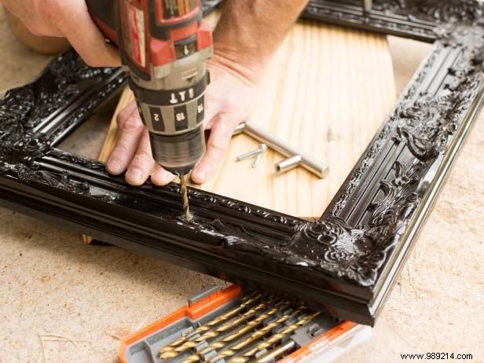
1. whats closer to the camera the titanium drill bit near (215,331) or the metal screw near (253,152)
A: the metal screw
B: the titanium drill bit
B
2. How much jaw opening does the titanium drill bit near (215,331) require? (Unit: centimeters)
0.5 cm
3. Could you tell me how long the metal screw near (253,152) is in the real world?
A: 1.6 cm
B: 2.9 cm
B
